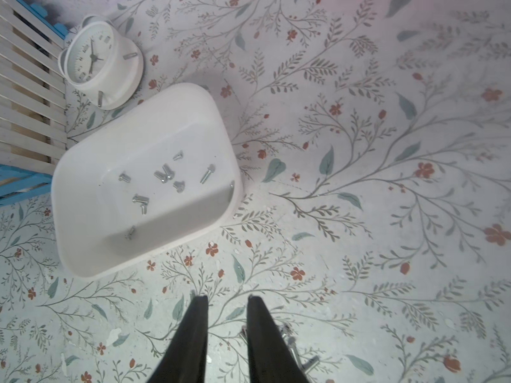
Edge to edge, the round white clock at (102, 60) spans 12 centimetres.
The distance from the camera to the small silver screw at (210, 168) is 29 centimetres.
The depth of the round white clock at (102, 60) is 31 centimetres.
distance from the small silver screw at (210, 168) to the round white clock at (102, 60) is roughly 22 centimetres
